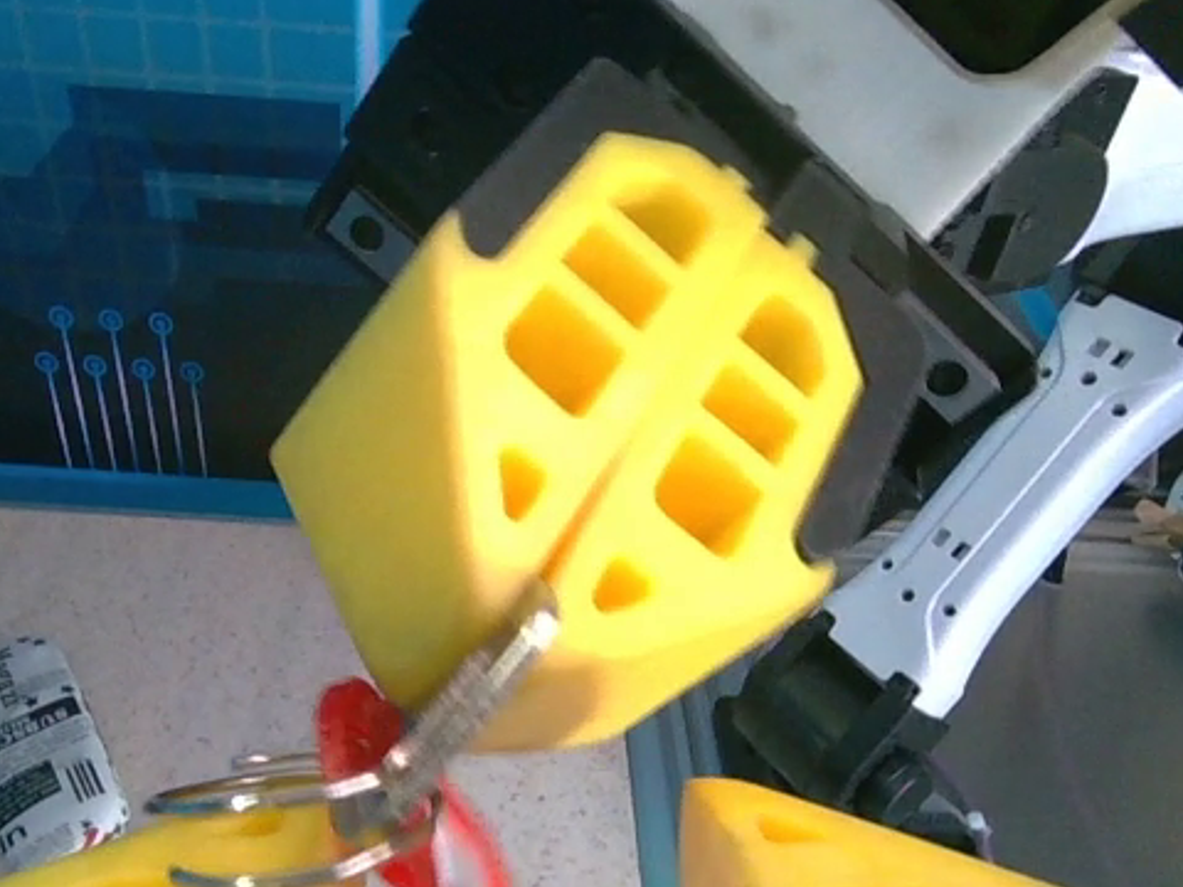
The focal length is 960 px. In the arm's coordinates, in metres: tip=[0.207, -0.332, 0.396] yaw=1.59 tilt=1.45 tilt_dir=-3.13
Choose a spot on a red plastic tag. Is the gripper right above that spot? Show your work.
Red plastic tag: pixel (356, 718)
Going straight down, the gripper lands at: (520, 828)
Offset right in the picture ≈ -0.015 m
Offset up in the picture ≈ -0.006 m (measured parallel to the ground, though from here the point appears above the landing spot)
Picture right, in the arm's axes = (cos(yaw), sin(yaw)) = (cos(1.59), sin(1.59)) = (-0.019, 1.000)
Picture up, in the arm's axes = (-sin(yaw), cos(yaw)) = (-1.000, -0.019)
Move = offset right · picture right + offset up · picture up = -0.015 · (-0.019, 1.000) + (-0.006) · (-1.000, -0.019) = (0.006, -0.015) m
New position = tip + move = (0.207, -0.332) + (0.006, -0.015) = (0.213, -0.347) m
Distance to move = √(0.006² + (-0.015)²) = 0.016 m
Lined up (within 0.02 m)? 0.016 < 0.02, so yes
